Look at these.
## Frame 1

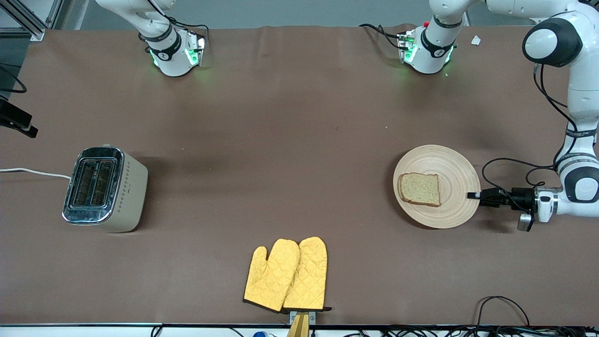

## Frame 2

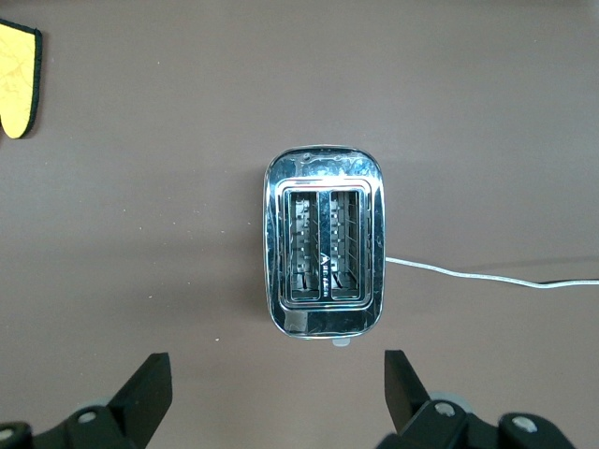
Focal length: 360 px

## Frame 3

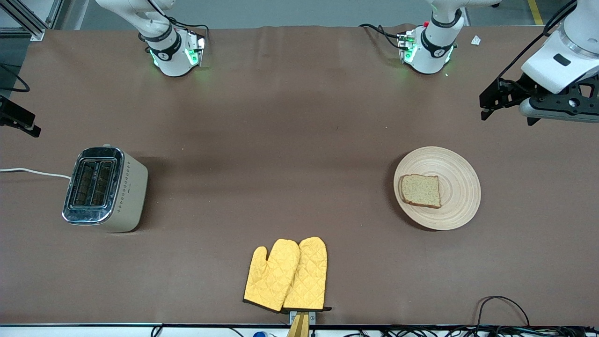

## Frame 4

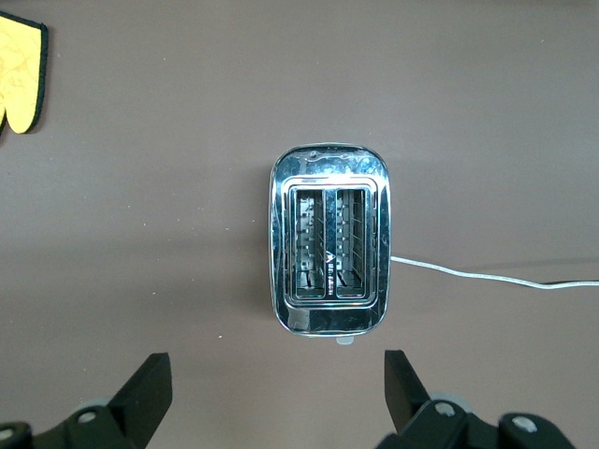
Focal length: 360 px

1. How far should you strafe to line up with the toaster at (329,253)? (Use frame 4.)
4.9 centimeters to the right
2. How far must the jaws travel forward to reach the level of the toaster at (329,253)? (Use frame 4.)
Approximately 29.7 centimeters
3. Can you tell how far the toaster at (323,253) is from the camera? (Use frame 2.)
Approximately 46.2 centimeters
